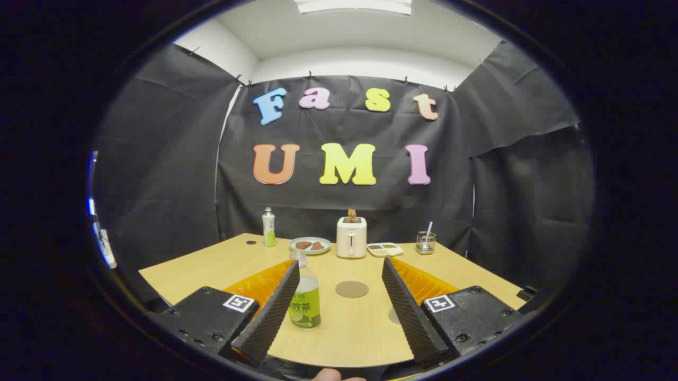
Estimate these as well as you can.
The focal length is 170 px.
Query: What's the camera's distance to the bottle @ (305, 296)?
[A] 416 millimetres
[B] 201 millimetres
Result: B
Query: Estimate the extra distance from the camera to the small divided tray @ (386, 249) compared with the spot at pixel (320, 308).
[A] 402 millimetres
[B] 194 millimetres
[C] 834 millimetres
Result: A
Query: Is the toaster @ (351, 237) farther from the camera than the round coaster @ (351, 289), or is it the other way around?
[A] the round coaster
[B] the toaster
Result: B
Query: What depth does the camera see the spot at pixel (353, 71) at?
[A] 265 millimetres
[B] 962 millimetres
[C] 1832 millimetres
[D] 505 millimetres
Result: B
